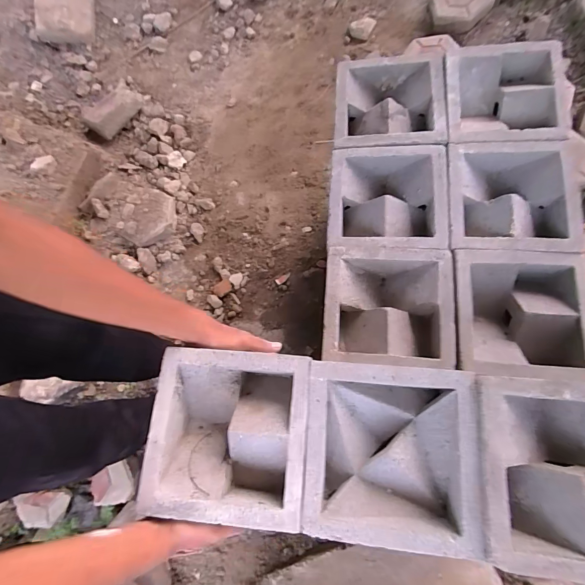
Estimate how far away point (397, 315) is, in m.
0.545
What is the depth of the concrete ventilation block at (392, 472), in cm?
42.6
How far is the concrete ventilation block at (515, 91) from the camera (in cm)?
64.6
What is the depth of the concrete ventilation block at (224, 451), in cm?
45.8
